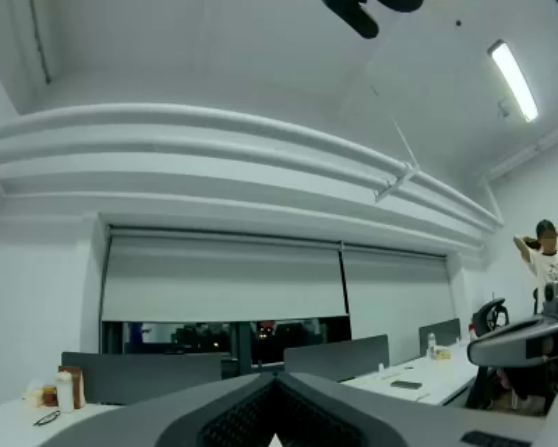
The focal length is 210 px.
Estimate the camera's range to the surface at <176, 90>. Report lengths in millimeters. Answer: 1711 mm
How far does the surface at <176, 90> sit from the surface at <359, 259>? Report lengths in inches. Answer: 87.5 in
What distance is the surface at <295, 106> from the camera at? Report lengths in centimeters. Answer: 207.5 cm
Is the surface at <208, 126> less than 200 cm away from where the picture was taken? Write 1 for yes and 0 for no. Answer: 1
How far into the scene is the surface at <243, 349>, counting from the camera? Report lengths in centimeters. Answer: 116.8 cm
